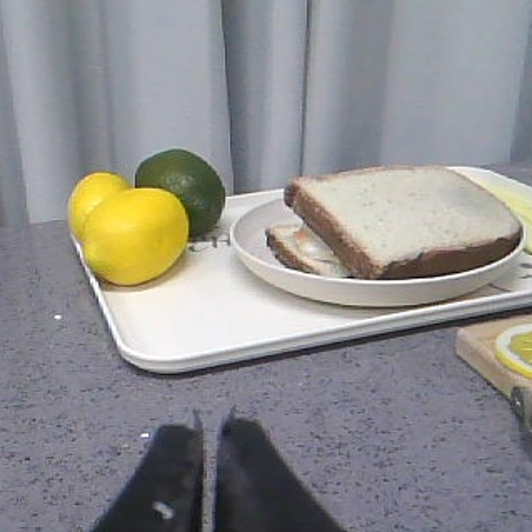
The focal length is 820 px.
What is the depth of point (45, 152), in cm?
70.5
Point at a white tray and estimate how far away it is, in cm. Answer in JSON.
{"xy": [209, 314], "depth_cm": 52.1}
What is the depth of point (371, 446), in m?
0.374
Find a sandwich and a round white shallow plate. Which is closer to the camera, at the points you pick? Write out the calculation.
Sandwich: at (387, 222), depth ≈ 52.4 cm
Round white shallow plate: at (249, 229), depth ≈ 61.5 cm
Compare the depths: 52.4 < 61.5
Closer to the camera: sandwich
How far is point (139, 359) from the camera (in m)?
0.447
